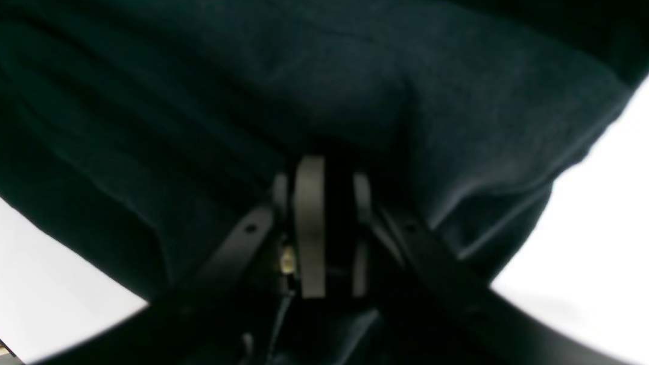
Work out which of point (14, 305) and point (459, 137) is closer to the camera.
point (459, 137)
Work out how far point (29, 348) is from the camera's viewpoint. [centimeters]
21.6 centimeters
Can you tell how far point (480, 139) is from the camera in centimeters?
10.2 centimeters
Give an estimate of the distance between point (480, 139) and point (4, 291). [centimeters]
29.9 centimeters
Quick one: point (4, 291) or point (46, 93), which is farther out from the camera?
point (4, 291)
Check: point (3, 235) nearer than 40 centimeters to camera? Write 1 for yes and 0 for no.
1
